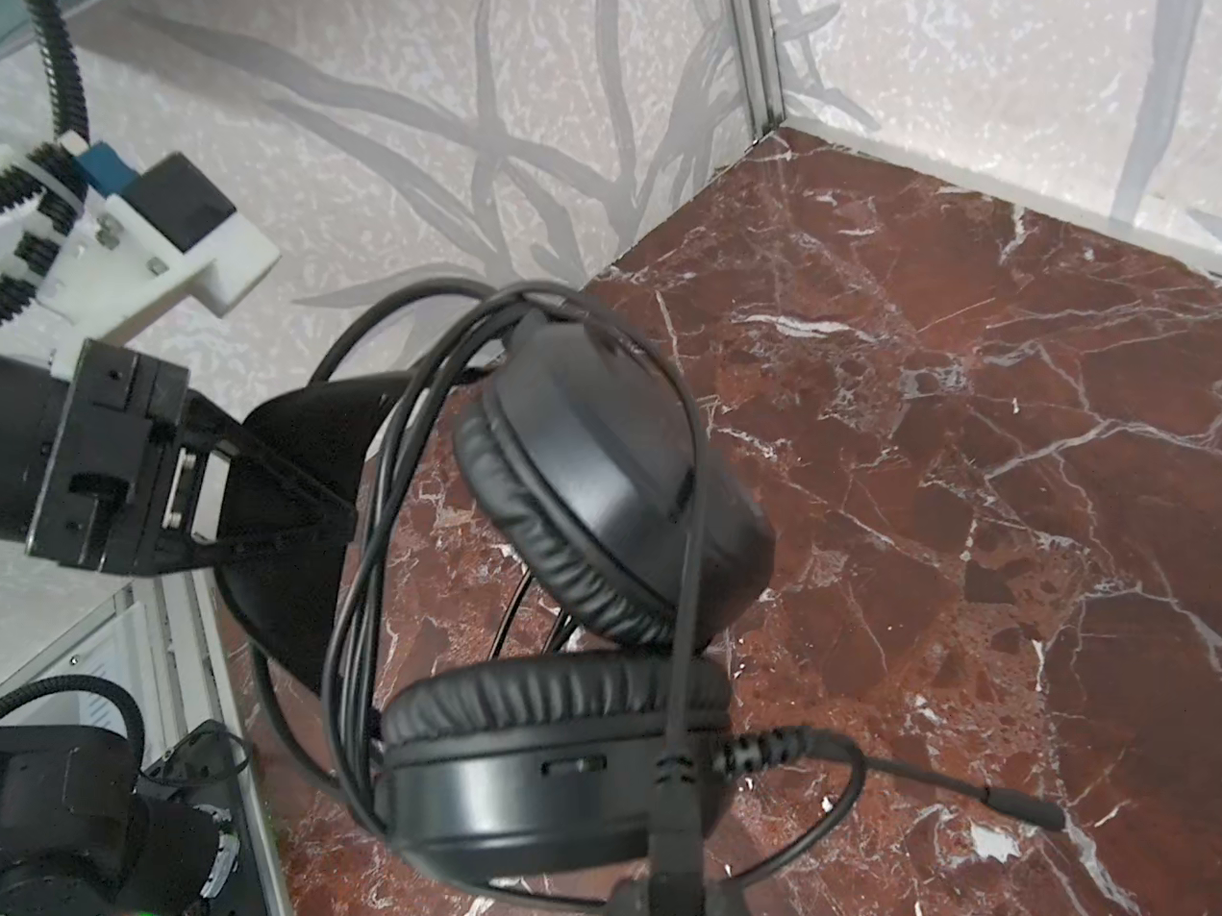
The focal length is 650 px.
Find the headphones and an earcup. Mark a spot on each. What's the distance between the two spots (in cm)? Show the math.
Headphones: at (514, 752), depth ≈ 14.1 cm
Earcup: at (617, 611), depth ≈ 15.6 cm
Offset across the image ≈ 3.4 cm
Depth offset = 15.6 - 14.1 = 1.5 cm
Total distance = sqrt(offset across the image^2 + depth offset^2) = sqrt(3.4^2 + 1.5^2) = 3.7 cm
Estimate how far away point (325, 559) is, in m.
0.278
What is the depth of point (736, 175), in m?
0.660
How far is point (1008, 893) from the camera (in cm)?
30.2
